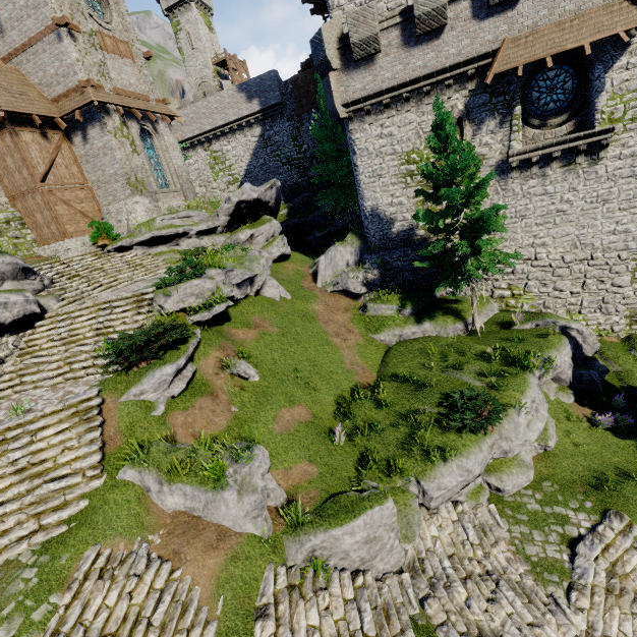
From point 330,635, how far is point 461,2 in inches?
901

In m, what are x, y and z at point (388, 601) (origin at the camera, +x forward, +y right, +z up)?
(7.88, 1.70, -6.90)

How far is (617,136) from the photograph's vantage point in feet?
49.3

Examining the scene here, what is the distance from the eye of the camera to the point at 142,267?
18.5 metres

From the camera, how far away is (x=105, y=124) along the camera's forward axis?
1882cm

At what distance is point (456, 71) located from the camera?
15.5 m

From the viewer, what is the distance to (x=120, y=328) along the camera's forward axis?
11.8 m

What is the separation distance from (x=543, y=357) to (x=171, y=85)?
3866 inches

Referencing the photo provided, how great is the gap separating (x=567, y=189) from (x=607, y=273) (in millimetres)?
4925

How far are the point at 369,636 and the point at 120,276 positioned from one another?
17.8m

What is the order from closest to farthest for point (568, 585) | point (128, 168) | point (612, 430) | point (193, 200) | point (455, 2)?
1. point (568, 585)
2. point (612, 430)
3. point (455, 2)
4. point (128, 168)
5. point (193, 200)

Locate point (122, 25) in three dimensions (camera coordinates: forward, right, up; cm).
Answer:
(2059, -1232, 1838)

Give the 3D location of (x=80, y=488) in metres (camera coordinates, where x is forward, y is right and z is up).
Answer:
(7.82, -5.73, -4.11)

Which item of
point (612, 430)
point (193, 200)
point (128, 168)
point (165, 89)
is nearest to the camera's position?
point (612, 430)

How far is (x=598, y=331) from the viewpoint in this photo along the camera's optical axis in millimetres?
17717

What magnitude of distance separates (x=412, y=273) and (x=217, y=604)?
56.9 ft

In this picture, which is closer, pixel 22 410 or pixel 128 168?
pixel 22 410

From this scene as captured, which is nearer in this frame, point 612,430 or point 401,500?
point 401,500

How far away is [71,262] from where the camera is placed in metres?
17.3

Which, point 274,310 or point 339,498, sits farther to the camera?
point 274,310

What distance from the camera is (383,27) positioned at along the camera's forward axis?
1556 centimetres

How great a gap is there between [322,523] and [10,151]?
2384 centimetres

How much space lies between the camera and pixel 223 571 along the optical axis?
23.8 ft
